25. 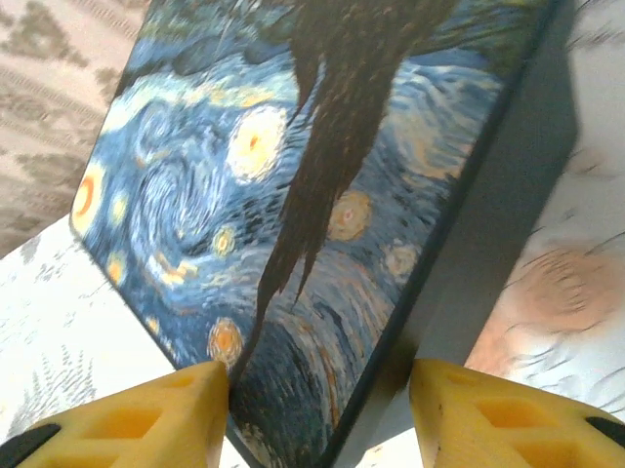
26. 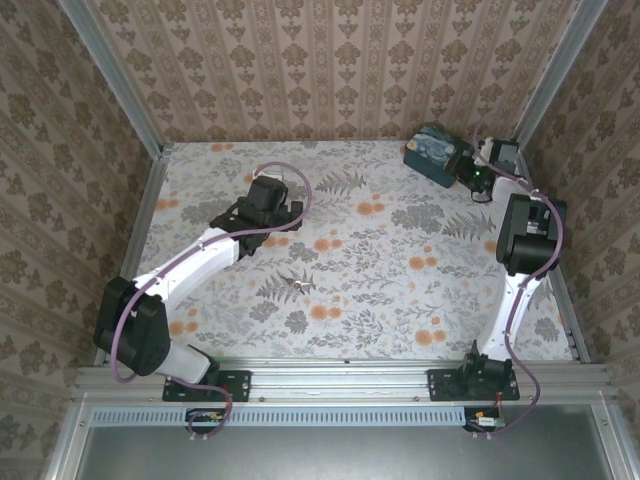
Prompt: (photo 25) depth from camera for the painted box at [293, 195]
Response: Around 9.2 centimetres

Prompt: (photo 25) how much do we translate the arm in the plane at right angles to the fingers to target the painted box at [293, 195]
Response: Left: 0.6 centimetres; up: 4.1 centimetres

